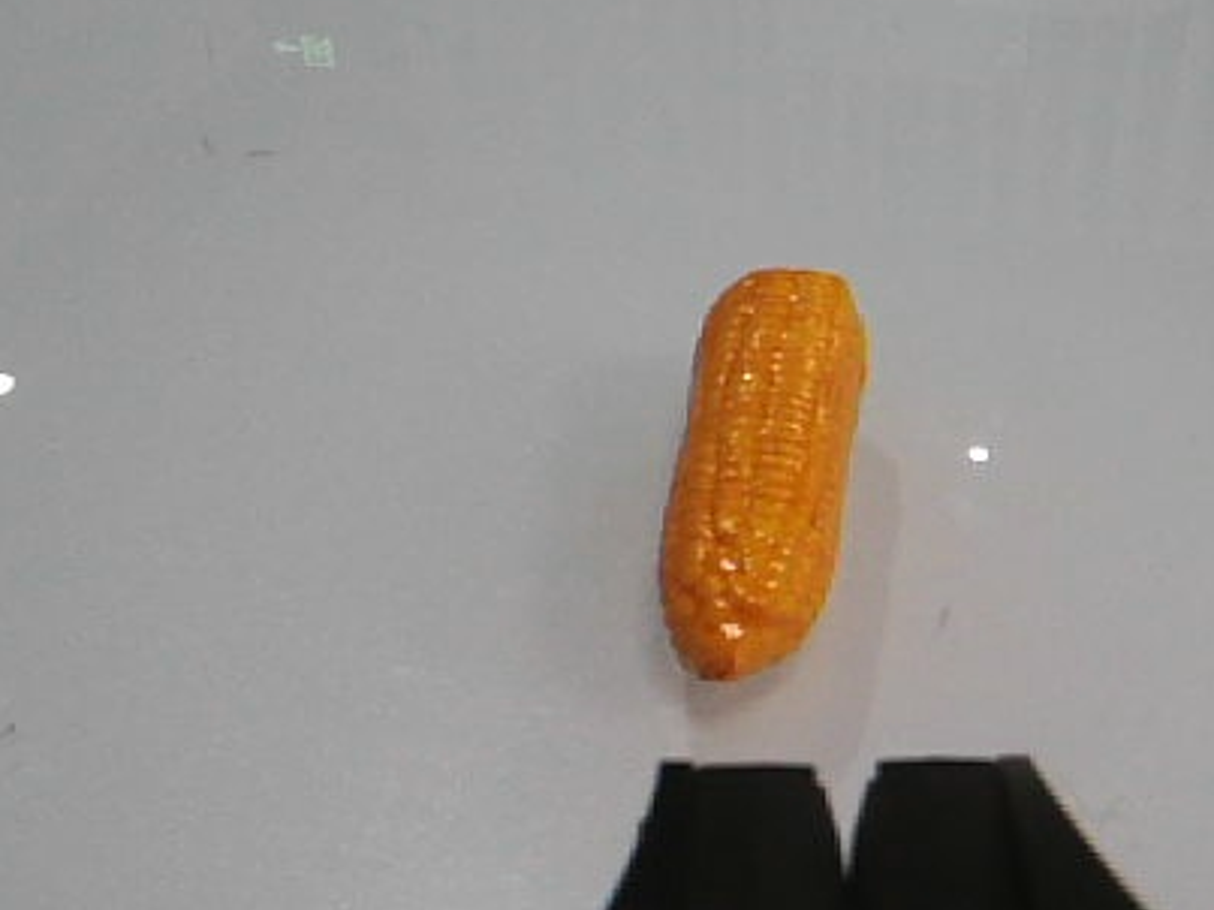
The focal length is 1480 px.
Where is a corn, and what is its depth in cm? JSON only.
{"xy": [763, 468], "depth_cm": 32.9}
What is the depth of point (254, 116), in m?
0.560
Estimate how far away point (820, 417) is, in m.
0.348
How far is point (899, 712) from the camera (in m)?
0.324
